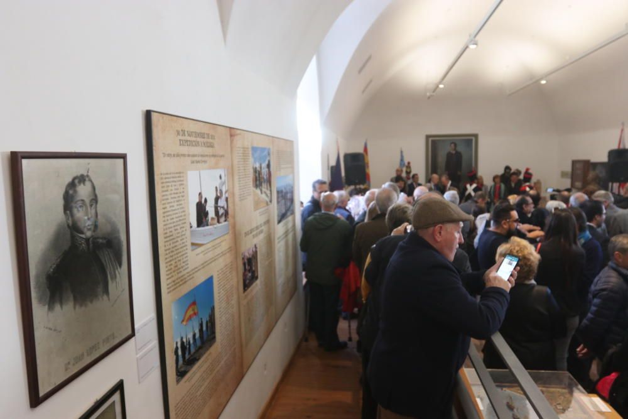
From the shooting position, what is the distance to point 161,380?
206 cm

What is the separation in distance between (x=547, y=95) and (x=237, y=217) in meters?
16.2

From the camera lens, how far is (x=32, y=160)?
1.25m

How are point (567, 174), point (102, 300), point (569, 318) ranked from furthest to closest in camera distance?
point (567, 174), point (569, 318), point (102, 300)

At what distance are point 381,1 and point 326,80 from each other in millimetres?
1958

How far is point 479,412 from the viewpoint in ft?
6.57

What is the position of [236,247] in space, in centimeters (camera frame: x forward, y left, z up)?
(305, 55, -27)

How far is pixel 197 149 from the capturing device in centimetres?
238

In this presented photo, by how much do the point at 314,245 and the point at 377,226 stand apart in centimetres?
105

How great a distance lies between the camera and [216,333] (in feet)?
8.92

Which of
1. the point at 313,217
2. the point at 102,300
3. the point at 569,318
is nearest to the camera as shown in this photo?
the point at 102,300

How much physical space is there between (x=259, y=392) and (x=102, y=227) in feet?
9.08

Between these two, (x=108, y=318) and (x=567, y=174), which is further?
(x=567, y=174)

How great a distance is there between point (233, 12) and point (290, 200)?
8.02 feet

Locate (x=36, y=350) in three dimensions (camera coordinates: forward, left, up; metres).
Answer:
(1.28, 0.82, -0.41)

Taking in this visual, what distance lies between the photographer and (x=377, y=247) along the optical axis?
3.10 meters

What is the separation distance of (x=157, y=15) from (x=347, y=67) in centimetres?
674

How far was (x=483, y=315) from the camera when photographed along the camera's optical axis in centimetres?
188

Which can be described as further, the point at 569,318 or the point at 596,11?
the point at 596,11

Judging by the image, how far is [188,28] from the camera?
231cm

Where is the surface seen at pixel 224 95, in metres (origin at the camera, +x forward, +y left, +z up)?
(2.86, 0.59, 0.75)

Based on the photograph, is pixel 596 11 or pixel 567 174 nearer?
pixel 596 11

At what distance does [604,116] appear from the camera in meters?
13.2
